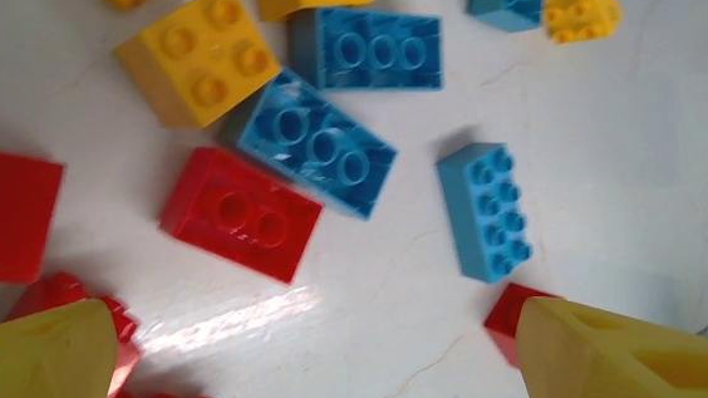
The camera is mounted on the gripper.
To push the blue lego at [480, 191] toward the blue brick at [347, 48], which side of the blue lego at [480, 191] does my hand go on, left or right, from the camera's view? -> Right.
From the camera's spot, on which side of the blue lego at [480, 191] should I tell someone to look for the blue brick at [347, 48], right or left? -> Left.
